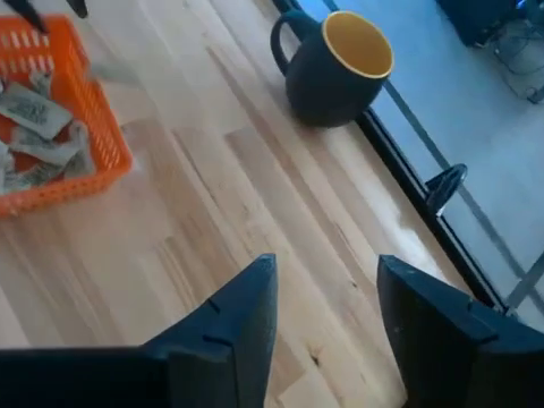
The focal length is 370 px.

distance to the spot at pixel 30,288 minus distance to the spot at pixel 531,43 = -7.8 feet
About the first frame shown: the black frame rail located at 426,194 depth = 1.5 feet
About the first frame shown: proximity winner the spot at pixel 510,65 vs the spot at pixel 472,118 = The spot at pixel 472,118
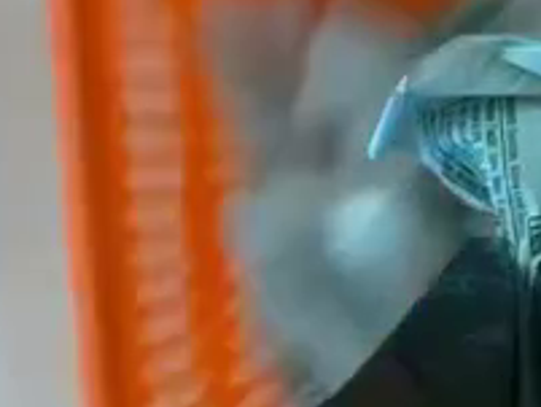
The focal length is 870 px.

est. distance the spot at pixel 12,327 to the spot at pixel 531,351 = 0.6 feet
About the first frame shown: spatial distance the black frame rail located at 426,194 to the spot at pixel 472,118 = 7.1 feet
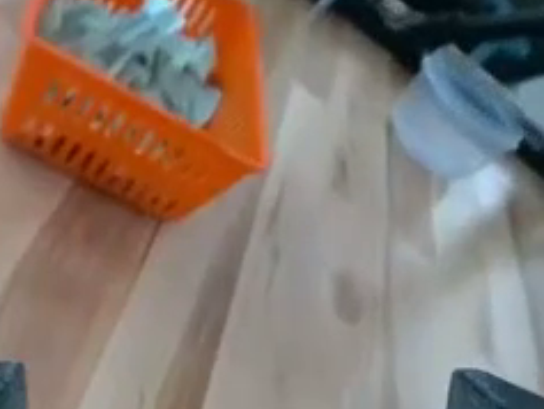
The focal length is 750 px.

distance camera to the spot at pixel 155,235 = 1.1 feet
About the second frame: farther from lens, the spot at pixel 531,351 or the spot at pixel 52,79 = The spot at pixel 52,79
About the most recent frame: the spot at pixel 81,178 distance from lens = 1.1 feet
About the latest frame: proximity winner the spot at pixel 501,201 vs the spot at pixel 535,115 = The spot at pixel 501,201
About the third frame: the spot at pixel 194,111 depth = 1.2 feet
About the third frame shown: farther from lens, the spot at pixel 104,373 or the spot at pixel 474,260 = The spot at pixel 474,260
